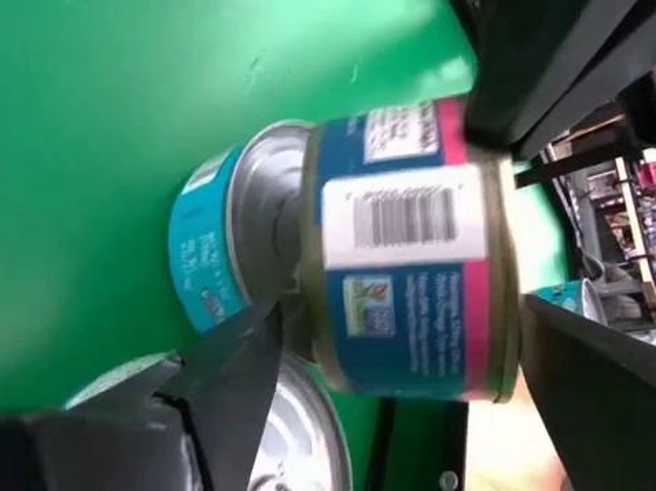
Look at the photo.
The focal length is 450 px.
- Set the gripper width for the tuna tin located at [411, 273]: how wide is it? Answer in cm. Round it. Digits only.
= 4
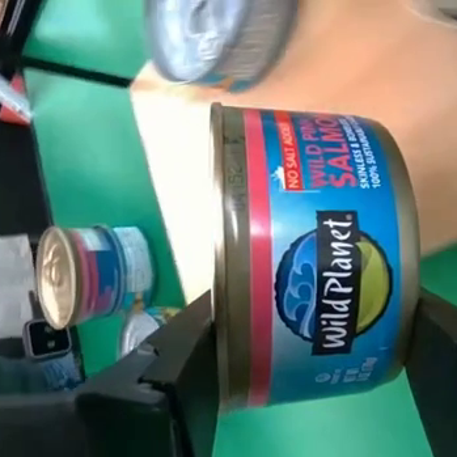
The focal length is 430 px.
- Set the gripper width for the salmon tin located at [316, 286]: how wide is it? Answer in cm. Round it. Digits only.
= 4
